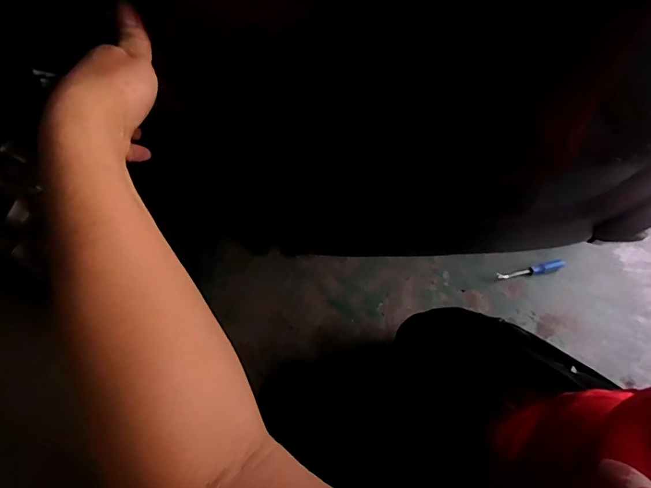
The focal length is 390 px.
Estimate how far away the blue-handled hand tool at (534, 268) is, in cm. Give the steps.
Opposite edges: (497, 279), (565, 263)
True span across the line of sight: about 18.7 cm
Apparent span = sqrt((565 - 497)^2 + (279 - 263)^2) = 70 px
Depth = focal length * true span / apparent span = 390 * 18.7 / 70 = 104.2 cm
